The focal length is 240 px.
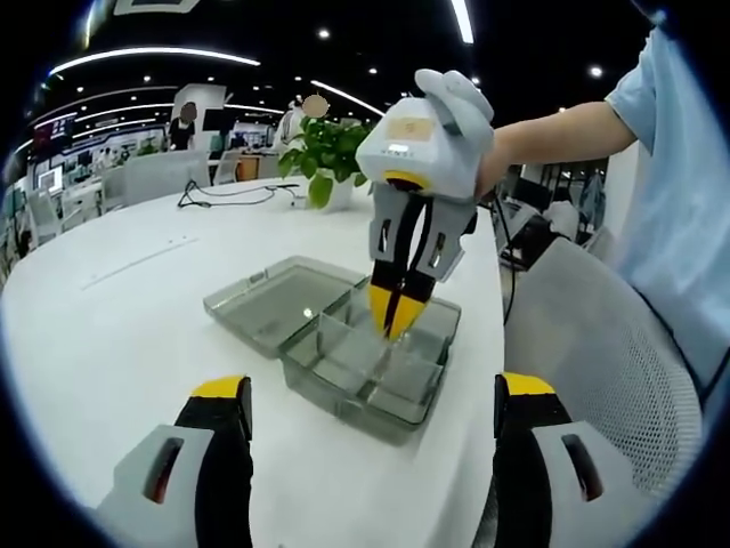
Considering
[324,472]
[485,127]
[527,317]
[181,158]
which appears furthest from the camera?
[181,158]

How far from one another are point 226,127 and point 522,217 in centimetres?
396.7

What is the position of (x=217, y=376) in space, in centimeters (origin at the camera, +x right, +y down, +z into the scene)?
(-13.7, 9.2, 16.8)

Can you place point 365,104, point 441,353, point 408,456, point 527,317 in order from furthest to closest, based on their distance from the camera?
point 365,104
point 527,317
point 441,353
point 408,456

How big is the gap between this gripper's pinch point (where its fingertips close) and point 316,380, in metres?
0.055

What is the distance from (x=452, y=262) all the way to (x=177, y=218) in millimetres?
673

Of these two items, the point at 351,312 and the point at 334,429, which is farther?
the point at 351,312

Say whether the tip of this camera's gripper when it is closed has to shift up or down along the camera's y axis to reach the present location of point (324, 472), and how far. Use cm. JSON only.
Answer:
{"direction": "down", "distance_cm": 7.9}

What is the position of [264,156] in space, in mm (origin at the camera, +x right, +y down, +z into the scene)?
(-1833, -1978, 3491)

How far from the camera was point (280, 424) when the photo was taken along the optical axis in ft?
0.487

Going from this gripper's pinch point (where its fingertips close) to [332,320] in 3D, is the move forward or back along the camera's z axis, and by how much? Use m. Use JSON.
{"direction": "forward", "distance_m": 0.081}

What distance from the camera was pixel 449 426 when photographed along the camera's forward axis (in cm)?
16.8

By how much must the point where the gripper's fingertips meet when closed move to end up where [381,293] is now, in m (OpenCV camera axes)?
(0.005, -0.041, 0.081)

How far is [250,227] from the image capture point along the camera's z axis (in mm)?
491

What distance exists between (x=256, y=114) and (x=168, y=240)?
5.170 m

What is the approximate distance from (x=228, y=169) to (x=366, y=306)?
2905 millimetres

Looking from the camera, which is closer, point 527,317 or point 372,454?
point 372,454

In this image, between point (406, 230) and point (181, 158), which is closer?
point (406, 230)

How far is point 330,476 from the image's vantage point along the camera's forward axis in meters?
0.118

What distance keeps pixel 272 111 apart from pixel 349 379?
18.016 ft

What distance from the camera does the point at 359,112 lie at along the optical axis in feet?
14.464

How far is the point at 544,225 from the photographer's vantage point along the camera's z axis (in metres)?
2.106

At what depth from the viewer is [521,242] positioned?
2387 mm

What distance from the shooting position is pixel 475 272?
1.581 feet

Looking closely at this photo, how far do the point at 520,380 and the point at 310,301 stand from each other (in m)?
0.216

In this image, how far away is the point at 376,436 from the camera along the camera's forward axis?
15.5 cm

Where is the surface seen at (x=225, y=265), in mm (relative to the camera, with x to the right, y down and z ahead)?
(-233, -11, 334)
